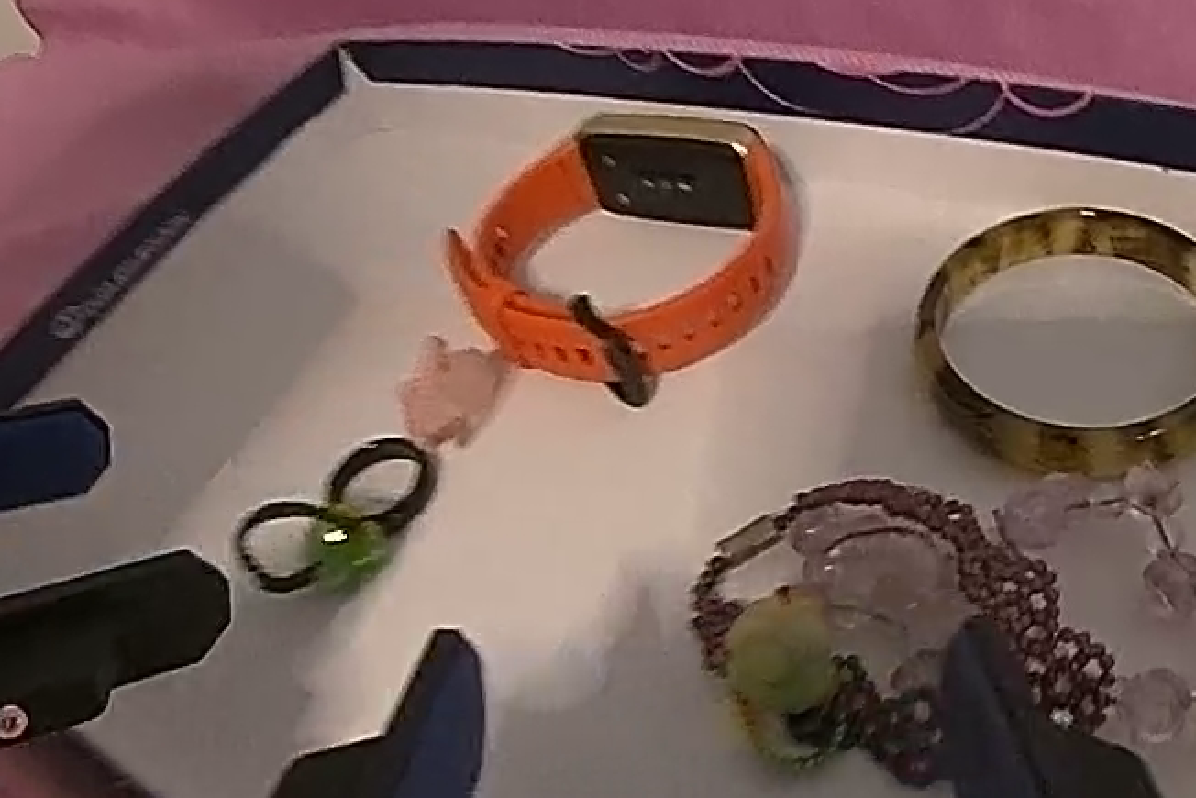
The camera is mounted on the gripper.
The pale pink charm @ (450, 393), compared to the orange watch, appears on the left side in the image.
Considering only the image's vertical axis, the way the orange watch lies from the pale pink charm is up.
